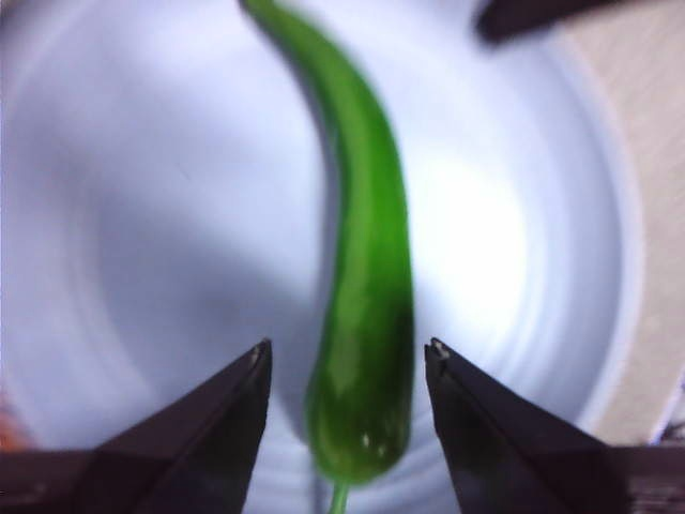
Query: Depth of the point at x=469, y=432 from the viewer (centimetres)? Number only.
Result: 10.0
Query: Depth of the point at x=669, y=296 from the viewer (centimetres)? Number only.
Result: 28.0
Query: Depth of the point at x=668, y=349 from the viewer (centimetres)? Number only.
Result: 27.3
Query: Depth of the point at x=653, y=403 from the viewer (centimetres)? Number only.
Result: 26.6
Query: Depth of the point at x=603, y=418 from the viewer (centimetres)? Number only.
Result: 25.9
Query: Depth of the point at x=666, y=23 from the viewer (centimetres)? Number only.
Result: 33.0
